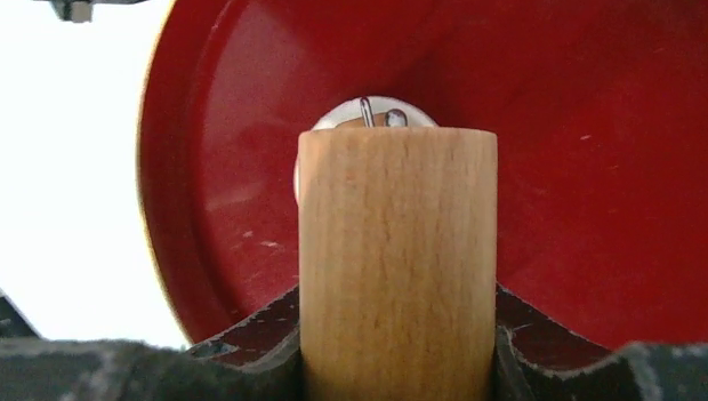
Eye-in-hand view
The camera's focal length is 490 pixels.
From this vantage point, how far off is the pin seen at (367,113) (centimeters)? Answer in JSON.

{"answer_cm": 23.2}

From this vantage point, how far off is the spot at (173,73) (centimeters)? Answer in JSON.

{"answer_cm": 27.4}

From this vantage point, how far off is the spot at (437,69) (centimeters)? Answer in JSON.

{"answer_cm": 22.0}

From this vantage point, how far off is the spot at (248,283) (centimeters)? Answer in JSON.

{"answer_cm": 28.8}

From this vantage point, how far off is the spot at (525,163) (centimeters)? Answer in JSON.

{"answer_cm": 21.1}

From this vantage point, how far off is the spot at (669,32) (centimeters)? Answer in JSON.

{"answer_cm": 18.0}

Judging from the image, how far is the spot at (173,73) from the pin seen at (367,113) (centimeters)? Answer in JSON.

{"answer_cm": 11.5}

